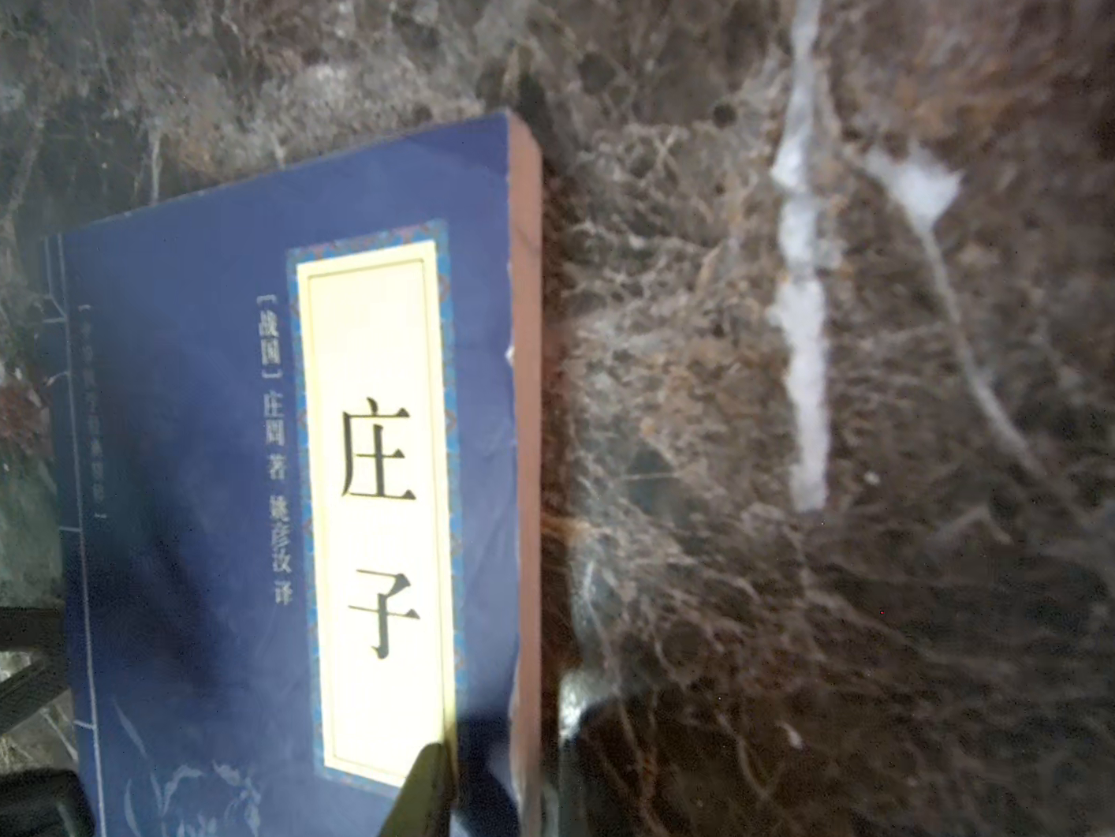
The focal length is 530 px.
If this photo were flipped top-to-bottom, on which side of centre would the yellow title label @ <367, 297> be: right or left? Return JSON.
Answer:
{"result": "left"}
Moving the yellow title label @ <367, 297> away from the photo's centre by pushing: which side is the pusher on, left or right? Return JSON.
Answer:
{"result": "right"}
